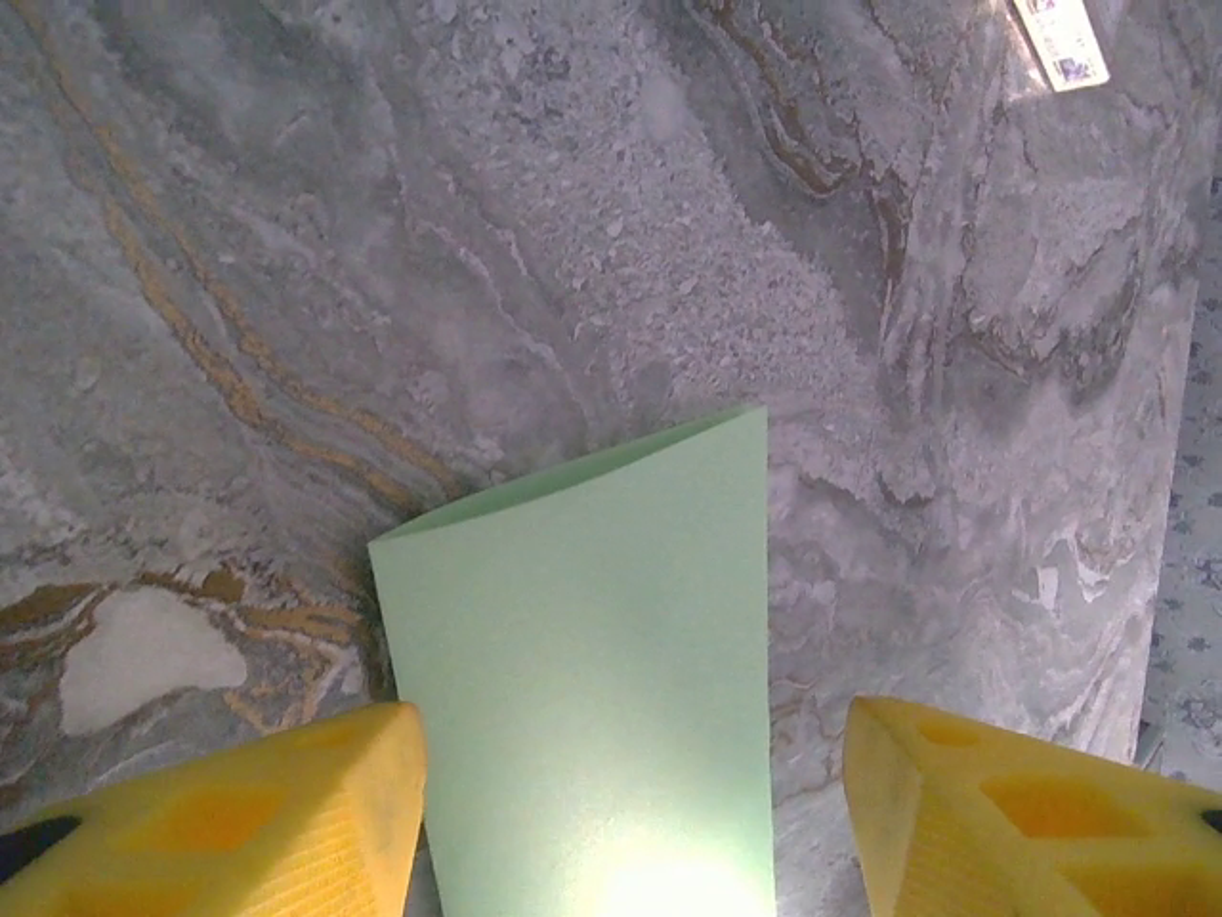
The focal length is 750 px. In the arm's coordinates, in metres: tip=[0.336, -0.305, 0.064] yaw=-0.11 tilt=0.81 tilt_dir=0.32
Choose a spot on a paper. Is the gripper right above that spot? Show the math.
Paper: at (575, 612)
Spot straight below the gripper: (451, 646)
Offset right in the image ≈ 0.026 m
Offset up in the image ≈ 0.000 m
Image right, in the arm's axes = (cos(yaw), sin(yaw)) = (cos(-0.11), sin(-0.11)) = (0.994, -0.110)
Image up, in the arm's axes = (-sin(yaw), cos(yaw)) = (0.110, 0.994)
Move = offset right * image right + offset up * image up = 0.026 * (0.994, -0.110) + 0.000 * (0.110, 0.994) = (0.026, -0.003) m
New position = tip + move = (0.336, -0.305) + (0.026, -0.003) = (0.362, -0.308) m
Distance to move = sqrt(0.026^2 + (-0.003)^2) = 0.026 m
Lined up (within 0.02 m)? 0.026 >= 0.02, so no
